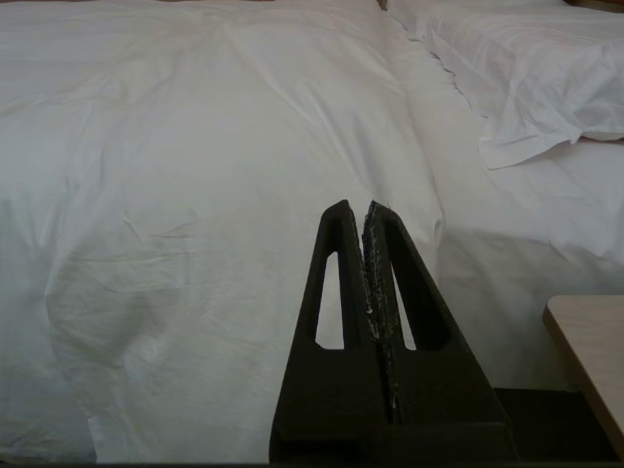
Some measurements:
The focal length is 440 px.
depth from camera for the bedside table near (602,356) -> Roughly 36.1 centimetres.
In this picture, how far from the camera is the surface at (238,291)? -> Roughly 39.3 centimetres.
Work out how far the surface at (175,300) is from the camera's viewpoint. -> Roughly 40.1 centimetres.
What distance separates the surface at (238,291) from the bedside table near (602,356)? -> Roughly 31.5 centimetres.
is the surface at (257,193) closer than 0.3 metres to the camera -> No.
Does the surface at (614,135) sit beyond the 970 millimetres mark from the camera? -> No.
